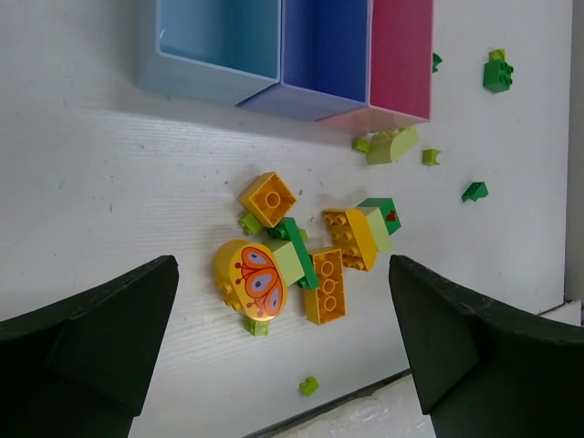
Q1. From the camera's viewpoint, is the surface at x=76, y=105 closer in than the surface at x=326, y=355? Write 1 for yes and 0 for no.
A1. 1

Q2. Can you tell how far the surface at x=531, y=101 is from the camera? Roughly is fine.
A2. ~539 mm.

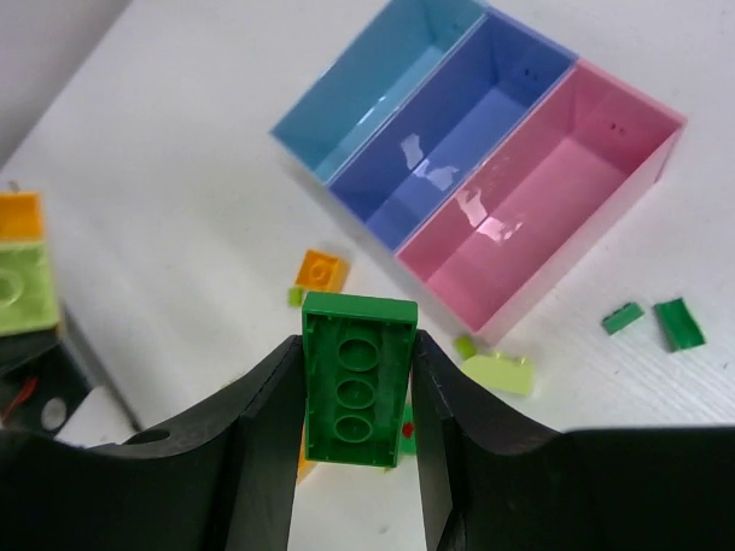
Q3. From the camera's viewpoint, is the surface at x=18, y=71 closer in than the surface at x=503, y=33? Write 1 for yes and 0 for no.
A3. 0

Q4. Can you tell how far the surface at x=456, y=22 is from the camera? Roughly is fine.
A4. ~364 mm.

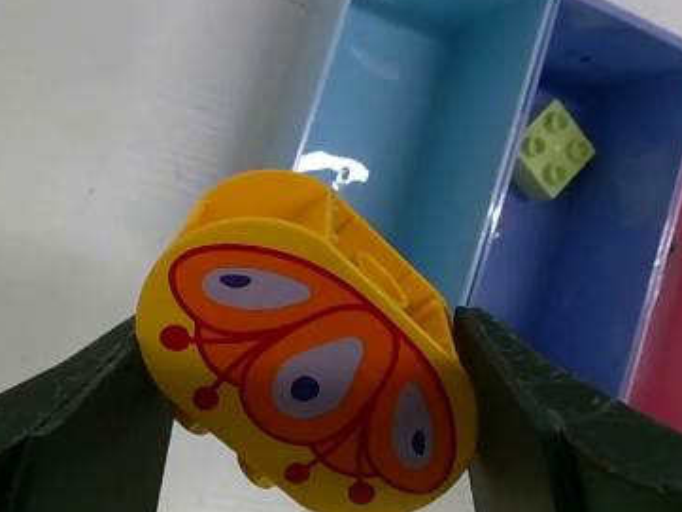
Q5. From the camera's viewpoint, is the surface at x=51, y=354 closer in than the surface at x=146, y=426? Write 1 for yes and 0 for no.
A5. 0

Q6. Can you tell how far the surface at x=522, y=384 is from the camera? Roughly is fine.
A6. ~98 mm.

